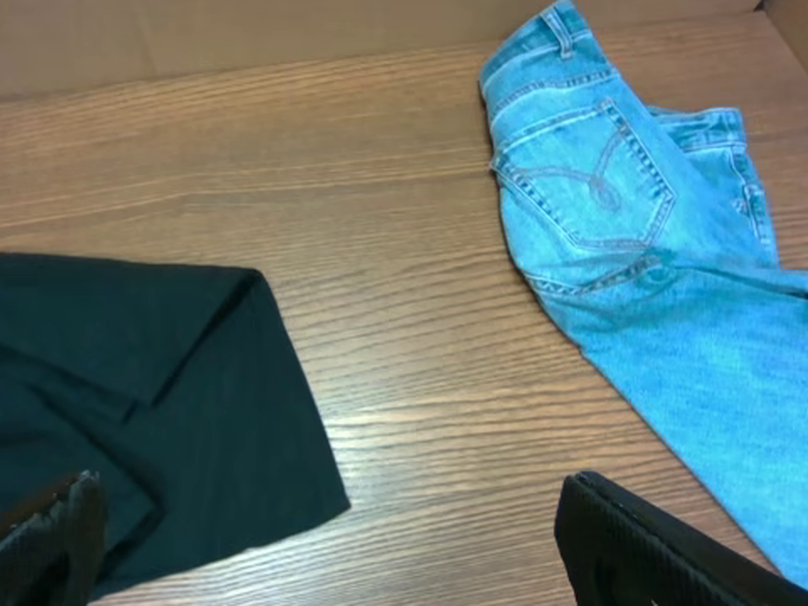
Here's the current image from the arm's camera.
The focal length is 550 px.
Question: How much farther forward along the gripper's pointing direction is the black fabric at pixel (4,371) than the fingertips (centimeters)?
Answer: 29.9 cm.

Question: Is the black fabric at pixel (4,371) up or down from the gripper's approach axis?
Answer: Down.

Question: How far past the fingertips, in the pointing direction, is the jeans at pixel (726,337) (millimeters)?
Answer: 296 mm.

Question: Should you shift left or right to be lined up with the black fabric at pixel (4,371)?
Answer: Left.

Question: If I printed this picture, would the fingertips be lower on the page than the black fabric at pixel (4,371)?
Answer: Yes.

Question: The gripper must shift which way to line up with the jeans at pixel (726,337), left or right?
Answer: Right.

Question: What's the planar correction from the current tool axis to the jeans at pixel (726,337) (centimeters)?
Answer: 30.1 cm right, 12.6 cm down.

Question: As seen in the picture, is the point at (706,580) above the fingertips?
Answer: No.

